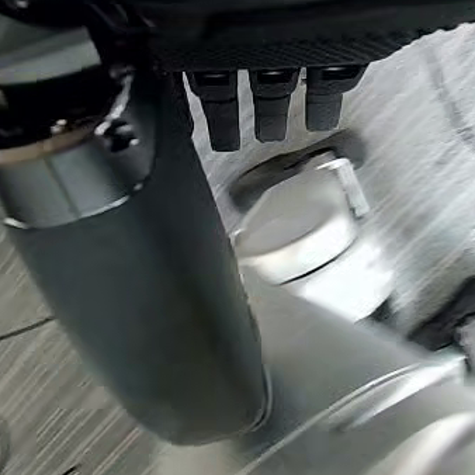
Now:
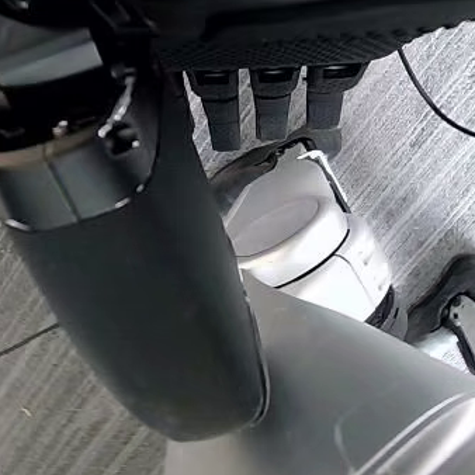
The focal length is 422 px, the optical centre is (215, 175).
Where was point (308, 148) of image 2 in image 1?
[333, 157]
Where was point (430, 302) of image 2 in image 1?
[441, 320]
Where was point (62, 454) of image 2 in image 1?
[67, 437]
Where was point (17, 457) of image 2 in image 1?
[23, 435]
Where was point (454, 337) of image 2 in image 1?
[461, 355]
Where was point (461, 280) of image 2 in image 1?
[473, 300]
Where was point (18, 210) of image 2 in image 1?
on the gripper
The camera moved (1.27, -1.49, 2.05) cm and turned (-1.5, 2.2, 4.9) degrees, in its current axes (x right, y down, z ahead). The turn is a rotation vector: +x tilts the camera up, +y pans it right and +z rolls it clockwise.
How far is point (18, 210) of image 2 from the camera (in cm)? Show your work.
In image 1: it moves with the camera, so can't triangulate
Depth ≈ 6.5 cm
